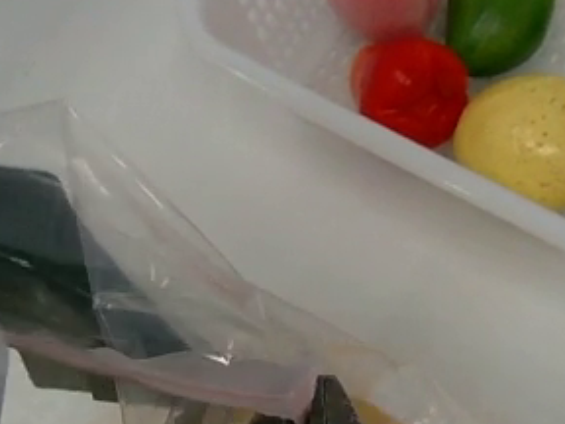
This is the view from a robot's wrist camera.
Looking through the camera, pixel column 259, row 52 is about 46 centimetres away.
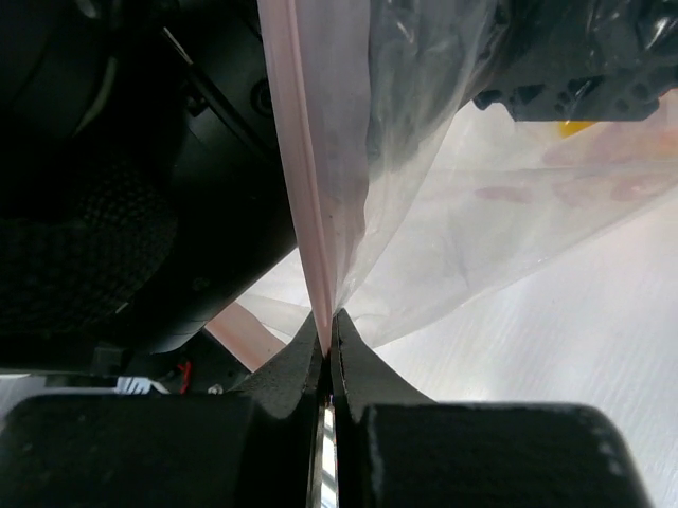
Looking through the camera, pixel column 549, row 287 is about 28 centimetres away.
